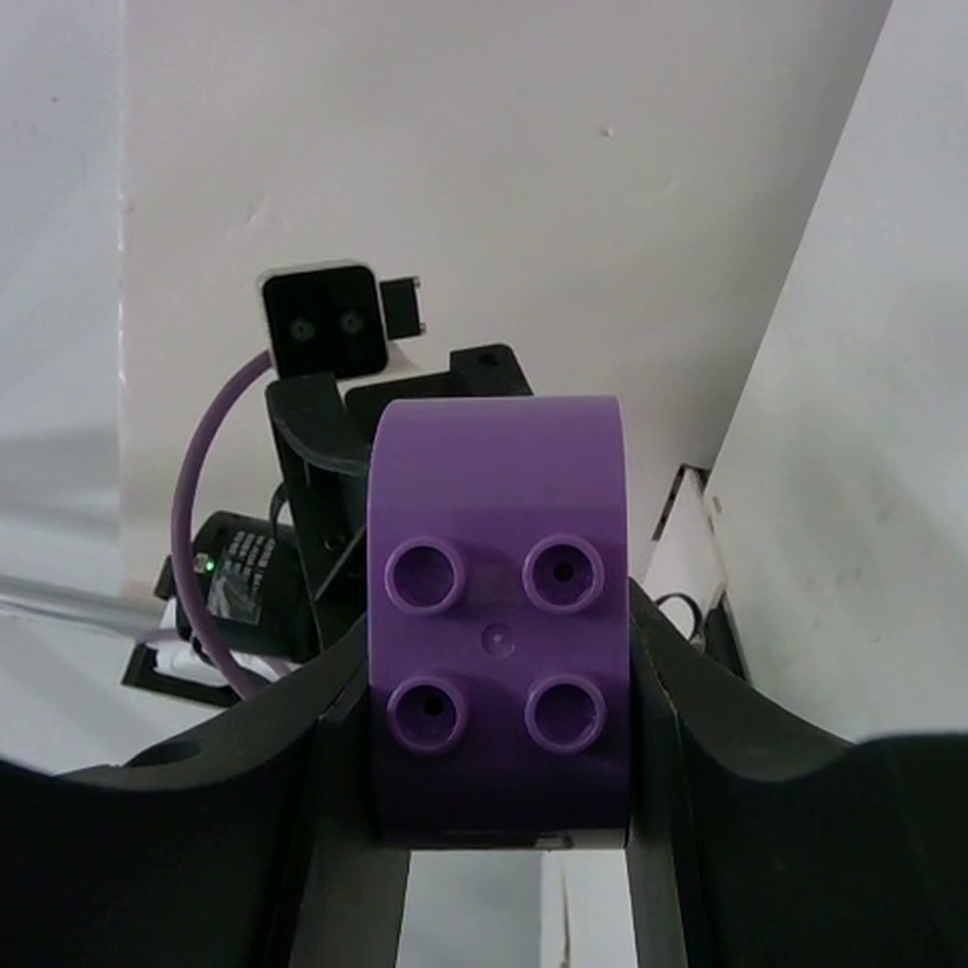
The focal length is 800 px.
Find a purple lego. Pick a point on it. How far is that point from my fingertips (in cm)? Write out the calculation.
Where the fingertips would meet: at (522, 593), depth ≈ 14.9 cm
Purple lego: at (495, 495), depth ≈ 9.6 cm
Forward = object depth − fingertip depth = 9.6 − 14.9 = -5.3 cm
Right of the fingertips ≈ -0.1 cm
Down from the fingertips ≈ -1.9 cm
Straight-line distance = √(forward² + right² + down²) = √((-5.3)² + (-0.1)² + (-1.9)²) = 5.6 cm
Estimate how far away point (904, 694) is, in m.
0.358
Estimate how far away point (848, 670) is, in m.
0.413
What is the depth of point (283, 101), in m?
0.623
